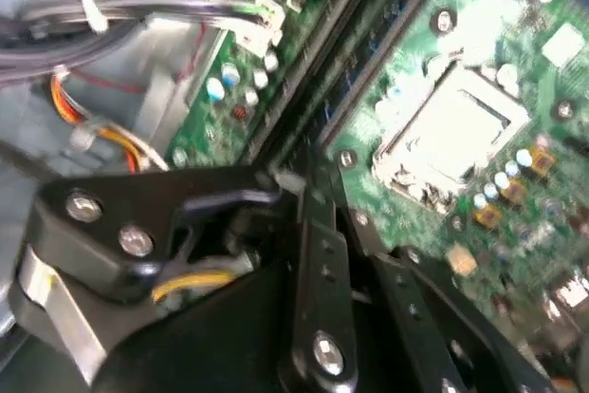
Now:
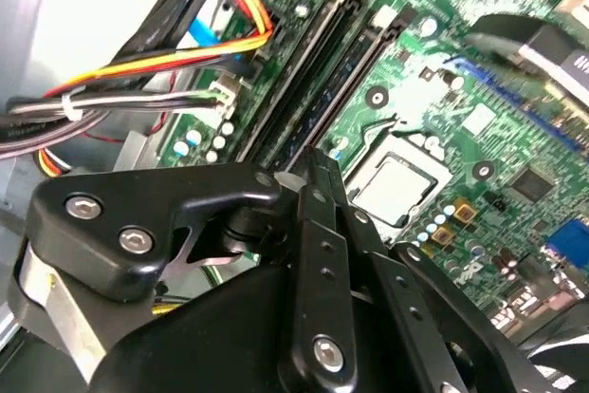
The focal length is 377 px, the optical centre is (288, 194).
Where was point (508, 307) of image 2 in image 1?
[584, 277]
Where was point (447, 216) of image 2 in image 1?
[520, 167]
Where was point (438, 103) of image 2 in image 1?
[516, 28]
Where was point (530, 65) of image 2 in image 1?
out of view
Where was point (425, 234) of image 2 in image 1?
[493, 190]
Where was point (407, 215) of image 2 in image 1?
[472, 168]
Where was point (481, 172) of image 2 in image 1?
[560, 113]
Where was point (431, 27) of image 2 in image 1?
out of view
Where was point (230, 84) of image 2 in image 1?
[277, 3]
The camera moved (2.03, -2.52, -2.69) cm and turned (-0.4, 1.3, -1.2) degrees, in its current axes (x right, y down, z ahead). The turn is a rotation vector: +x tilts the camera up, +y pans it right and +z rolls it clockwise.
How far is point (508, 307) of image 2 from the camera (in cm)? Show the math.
Same point in image 1: (584, 277)
Lens distortion: small
Corrected for the turn = (584, 277) rotated by (0.4, -1.3, 1.2) degrees = (568, 279)
Shift in x = 568 - 508 = 60 px
Pixels from centre = 568 - 288 = 280 px
Depth = (focal length * move right - pixels from centre * move ahead) / shift = (377 * 2.03 - 280 * (-2.69)) / 60 = (765.31 - (-753.2)) / 60 = 1518.51 / 60 = 25.3 cm
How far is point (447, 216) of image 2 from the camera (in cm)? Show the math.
Same point in image 1: (520, 167)
Lens distortion: small
Corrected for the turn = (520, 167) rotated by (0.4, -1.3, 1.2) degrees = (509, 169)
Shift in x = 509 - 447 = 62 px
Pixels from centre = 509 - 288 = 221 px
Depth = (focal length * move right - pixels from centre * move ahead) / shift = (377 * 2.03 - 221 * (-2.69)) / 62 = (765.31 - (-594.49)) / 62 = 1359.8 / 62 = 21.9 cm
